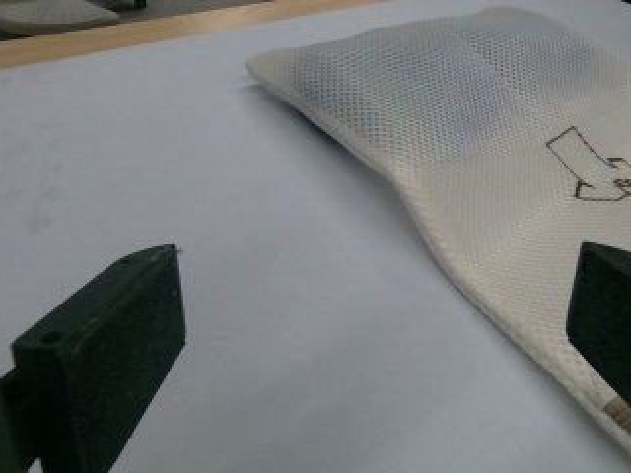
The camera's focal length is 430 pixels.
bag position in the image = (523,127)
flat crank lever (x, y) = Not visible
